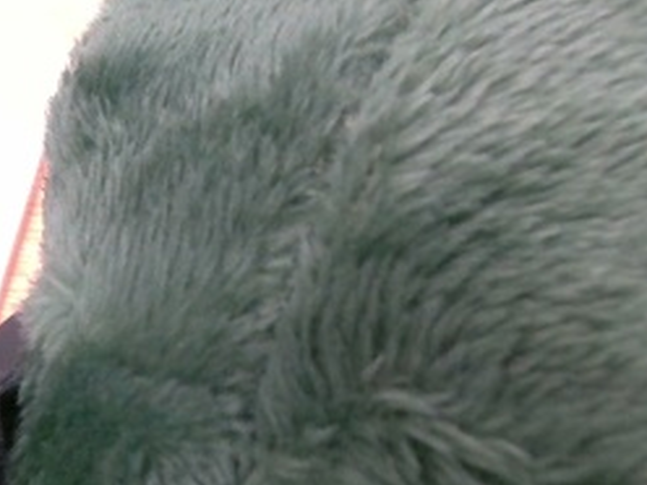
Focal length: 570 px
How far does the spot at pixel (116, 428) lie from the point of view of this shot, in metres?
0.058 metres
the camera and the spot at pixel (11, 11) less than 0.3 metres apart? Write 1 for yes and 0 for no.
1
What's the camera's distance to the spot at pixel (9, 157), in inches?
8.0 inches
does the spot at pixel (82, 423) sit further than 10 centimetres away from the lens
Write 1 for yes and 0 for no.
0
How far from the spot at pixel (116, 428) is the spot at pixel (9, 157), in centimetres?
17.8 centimetres
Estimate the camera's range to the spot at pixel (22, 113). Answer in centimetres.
20.8 centimetres
